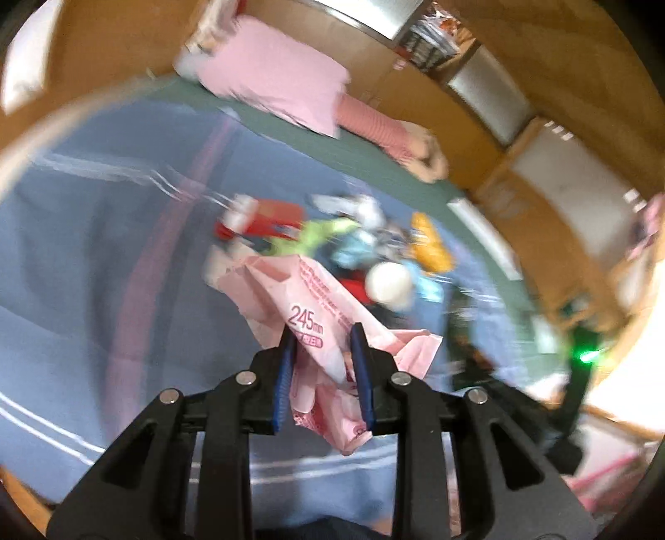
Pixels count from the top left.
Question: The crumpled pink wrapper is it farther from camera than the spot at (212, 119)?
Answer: No

